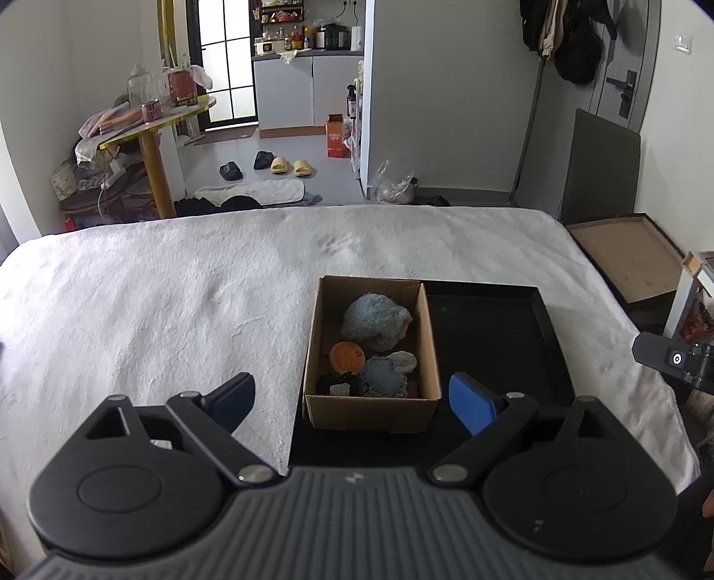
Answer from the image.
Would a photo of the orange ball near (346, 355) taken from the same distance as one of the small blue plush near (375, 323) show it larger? No
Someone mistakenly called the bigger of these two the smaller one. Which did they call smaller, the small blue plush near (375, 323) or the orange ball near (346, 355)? The small blue plush
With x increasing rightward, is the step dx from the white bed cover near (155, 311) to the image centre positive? Yes
